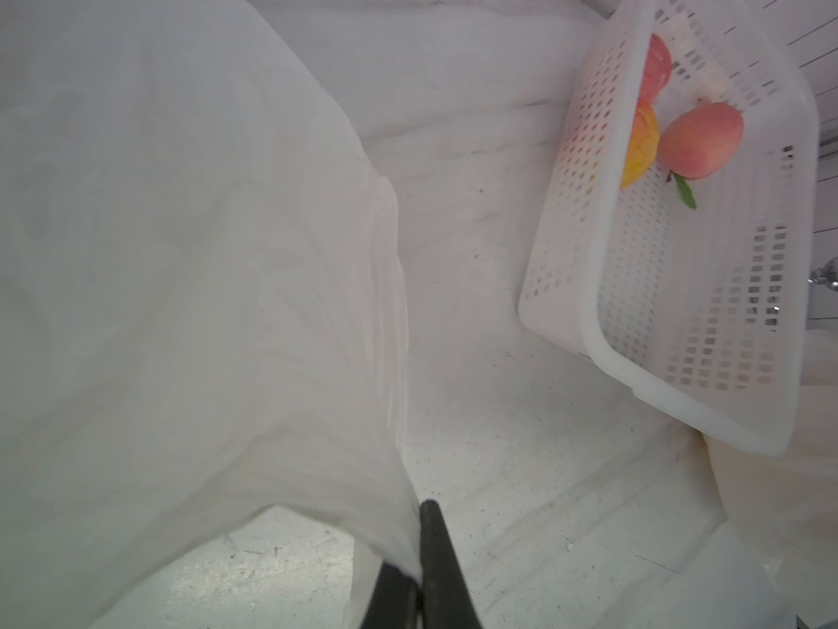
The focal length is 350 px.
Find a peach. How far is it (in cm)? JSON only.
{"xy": [701, 138], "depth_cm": 35.1}
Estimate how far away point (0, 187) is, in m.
0.173
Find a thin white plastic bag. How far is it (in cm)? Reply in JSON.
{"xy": [146, 308], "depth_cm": 19.6}
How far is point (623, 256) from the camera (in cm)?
36.4
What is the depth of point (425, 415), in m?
0.261
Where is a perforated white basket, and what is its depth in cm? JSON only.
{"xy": [663, 289], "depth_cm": 39.1}
